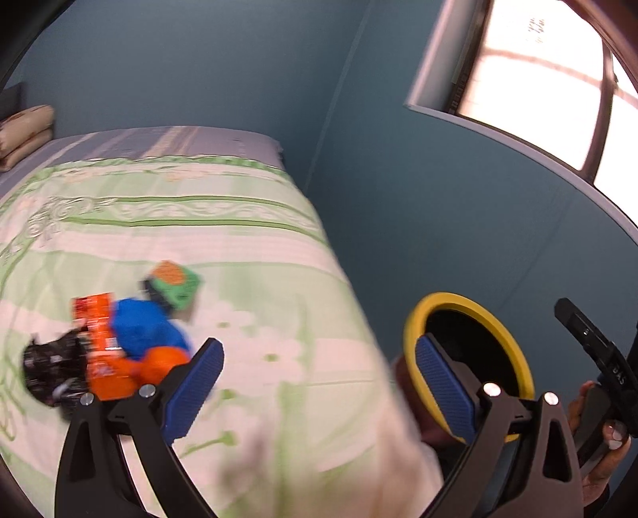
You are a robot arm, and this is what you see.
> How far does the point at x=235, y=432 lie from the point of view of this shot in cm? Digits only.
16.5
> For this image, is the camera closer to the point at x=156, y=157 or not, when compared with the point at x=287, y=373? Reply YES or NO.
NO
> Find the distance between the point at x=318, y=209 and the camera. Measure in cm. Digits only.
147.6
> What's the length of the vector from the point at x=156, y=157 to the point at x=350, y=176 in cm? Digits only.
85.7
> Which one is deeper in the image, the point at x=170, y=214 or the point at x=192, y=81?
point at x=192, y=81
